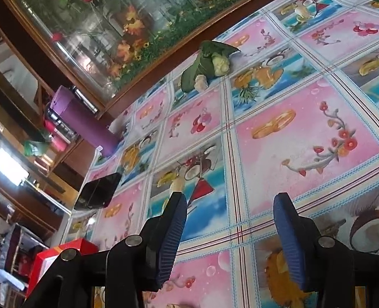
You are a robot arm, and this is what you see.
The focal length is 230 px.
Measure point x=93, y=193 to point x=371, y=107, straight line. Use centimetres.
roughly 49.7 cm

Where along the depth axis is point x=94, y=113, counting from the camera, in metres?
About 1.671 m.

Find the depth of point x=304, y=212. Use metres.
That's 0.149 m.

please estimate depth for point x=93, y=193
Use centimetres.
The depth is 45.8 cm.

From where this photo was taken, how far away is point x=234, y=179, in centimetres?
Around 22.3 cm.

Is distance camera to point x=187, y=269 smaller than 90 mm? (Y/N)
N

